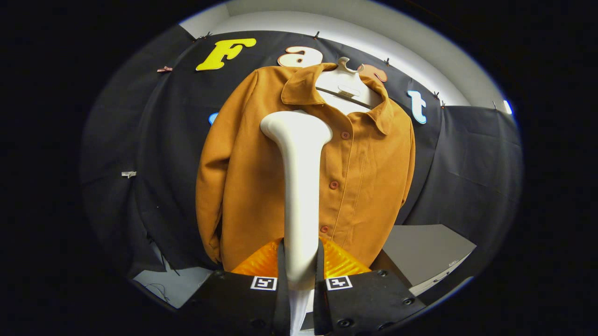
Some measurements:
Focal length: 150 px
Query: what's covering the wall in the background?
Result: black fabric
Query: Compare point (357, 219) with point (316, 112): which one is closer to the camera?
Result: Point (316, 112)
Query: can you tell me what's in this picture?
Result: a gripper holds a white object with a long handle and a wide, rounded head in front of an orange-brown button-up jacket on a white hanger, with colourful letters on a black cloth backdrop behind it.
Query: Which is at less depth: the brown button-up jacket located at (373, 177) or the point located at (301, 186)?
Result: The point located at (301, 186)
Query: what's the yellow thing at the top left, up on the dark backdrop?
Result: a letter f
